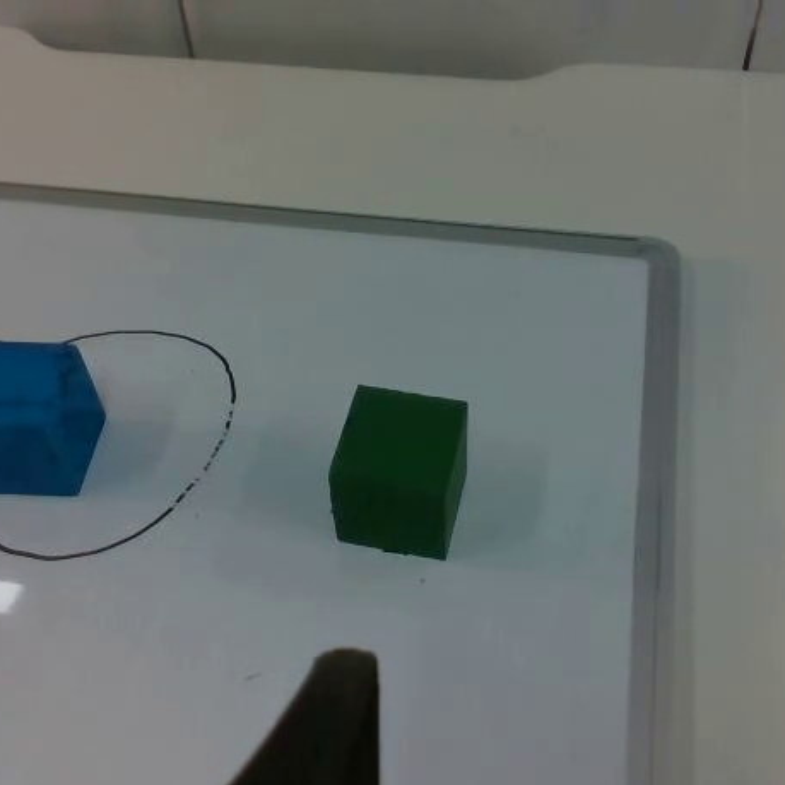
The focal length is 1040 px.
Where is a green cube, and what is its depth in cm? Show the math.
Position in the image: (401, 471)
Edges: (384, 551), (411, 391)
Apparent size = √((411 - 384)² + (551 - 391)²) = 162 px
Actual size ≈ 6.9 cm
Depth = focal length × actual size / apparent size = 1040 × 6.9 / 162 = 44.3 cm
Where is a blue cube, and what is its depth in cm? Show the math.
Position in the image: (21, 419)
Edges: (16, 493), (20, 343)
Apparent size = √((20 - 16)² + (493 - 343)²) = 150 px
Actual size ≈ 6.6 cm
Depth = focal length × actual size / apparent size = 1040 × 6.6 / 150 = 45.8 cm
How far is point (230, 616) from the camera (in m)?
0.422
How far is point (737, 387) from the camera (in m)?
0.501
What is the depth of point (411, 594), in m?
0.426
